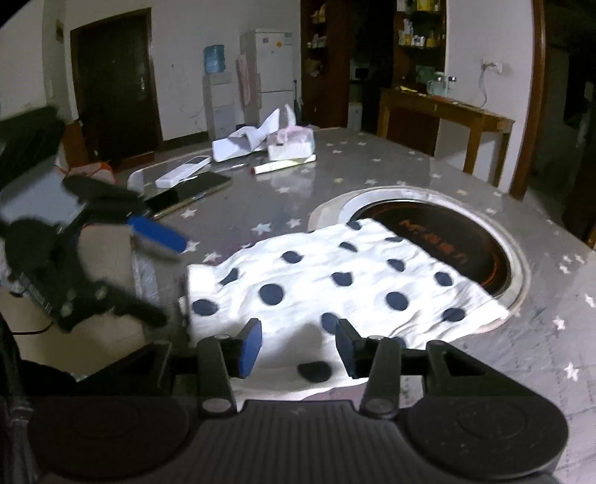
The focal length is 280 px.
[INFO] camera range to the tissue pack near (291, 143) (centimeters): 51
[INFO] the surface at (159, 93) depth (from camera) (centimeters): 275
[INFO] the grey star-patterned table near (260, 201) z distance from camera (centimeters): 42
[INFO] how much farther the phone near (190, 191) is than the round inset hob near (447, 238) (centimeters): 9
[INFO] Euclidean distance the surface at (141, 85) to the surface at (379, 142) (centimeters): 344
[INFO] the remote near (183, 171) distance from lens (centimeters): 51
